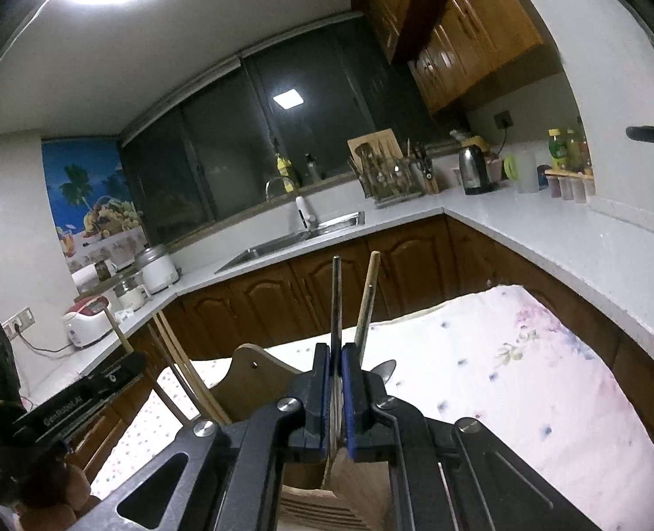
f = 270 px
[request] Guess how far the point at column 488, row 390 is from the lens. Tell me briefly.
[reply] The distance between the lens and the point at column 488, row 390 is 24.9 cm.
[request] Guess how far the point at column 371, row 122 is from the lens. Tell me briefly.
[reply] The distance between the lens and the point at column 371, row 122 is 161.2 cm.
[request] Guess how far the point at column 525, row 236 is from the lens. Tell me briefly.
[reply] The distance between the lens and the point at column 525, row 236 is 47.7 cm.
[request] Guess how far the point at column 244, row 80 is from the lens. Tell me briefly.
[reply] The distance between the lens and the point at column 244, row 80 is 158.6 cm.
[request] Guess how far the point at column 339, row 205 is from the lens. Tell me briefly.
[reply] The distance between the lens and the point at column 339, row 205 is 164.8 cm.
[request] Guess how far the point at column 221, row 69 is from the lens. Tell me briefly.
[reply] The distance between the lens and the point at column 221, row 69 is 152.1 cm.
